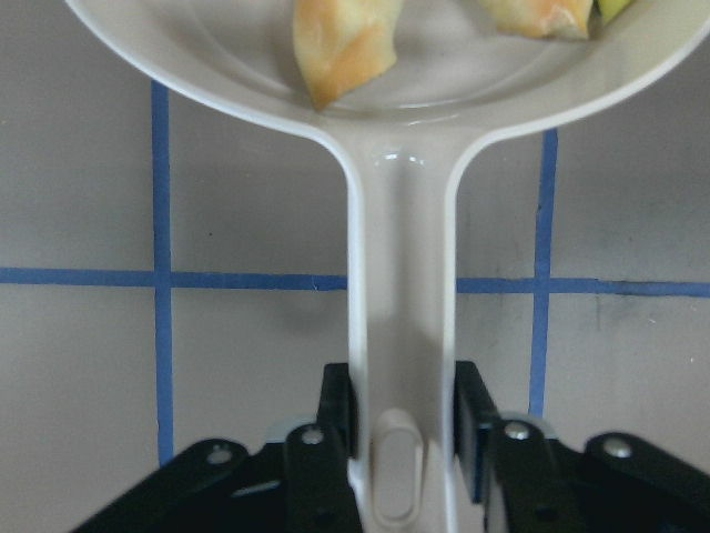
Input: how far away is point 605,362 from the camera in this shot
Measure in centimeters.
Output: 34 cm.
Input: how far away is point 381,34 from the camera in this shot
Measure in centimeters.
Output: 19 cm.
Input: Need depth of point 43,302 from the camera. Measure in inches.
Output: 12 in.
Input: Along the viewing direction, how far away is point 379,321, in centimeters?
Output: 15 cm.
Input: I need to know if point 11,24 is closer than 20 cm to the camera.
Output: No.
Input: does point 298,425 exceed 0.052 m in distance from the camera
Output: Yes.
